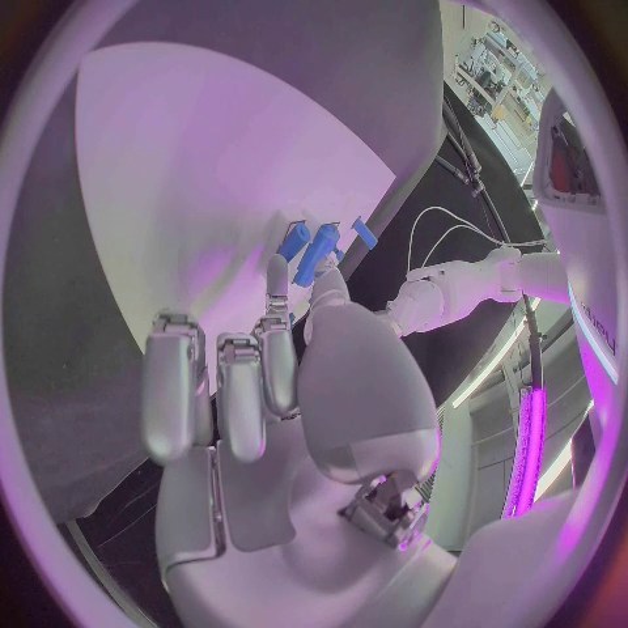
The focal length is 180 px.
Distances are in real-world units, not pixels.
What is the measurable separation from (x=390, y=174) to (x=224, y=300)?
0.291 metres

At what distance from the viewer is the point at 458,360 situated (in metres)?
0.772

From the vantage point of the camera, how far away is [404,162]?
0.840 ft

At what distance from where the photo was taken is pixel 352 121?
103 millimetres

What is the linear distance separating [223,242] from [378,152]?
18.9 centimetres

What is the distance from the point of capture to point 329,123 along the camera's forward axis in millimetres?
91

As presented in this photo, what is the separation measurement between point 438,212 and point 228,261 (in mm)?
761

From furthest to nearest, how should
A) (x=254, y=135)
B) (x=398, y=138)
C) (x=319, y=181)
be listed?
1. (x=398, y=138)
2. (x=319, y=181)
3. (x=254, y=135)

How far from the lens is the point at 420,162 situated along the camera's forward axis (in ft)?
1.117

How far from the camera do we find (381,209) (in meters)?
0.374

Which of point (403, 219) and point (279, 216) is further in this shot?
point (403, 219)

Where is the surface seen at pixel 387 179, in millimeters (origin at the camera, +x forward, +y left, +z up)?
(252, -136, 182)

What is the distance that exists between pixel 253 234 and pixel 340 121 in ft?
0.301

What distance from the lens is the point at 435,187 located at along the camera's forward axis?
509 mm

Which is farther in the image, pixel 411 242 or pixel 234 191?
pixel 411 242

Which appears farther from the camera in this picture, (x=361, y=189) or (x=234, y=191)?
(x=361, y=189)

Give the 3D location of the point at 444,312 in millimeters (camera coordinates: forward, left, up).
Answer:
(304, -282, 2)

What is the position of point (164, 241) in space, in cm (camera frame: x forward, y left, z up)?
(6.5, 6.8, 2.7)

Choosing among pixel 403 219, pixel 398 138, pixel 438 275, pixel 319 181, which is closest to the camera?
pixel 319 181

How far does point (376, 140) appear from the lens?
143 millimetres

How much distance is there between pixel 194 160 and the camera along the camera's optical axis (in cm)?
5.3

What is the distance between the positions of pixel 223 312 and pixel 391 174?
308 millimetres

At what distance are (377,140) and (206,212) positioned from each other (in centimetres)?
17.8
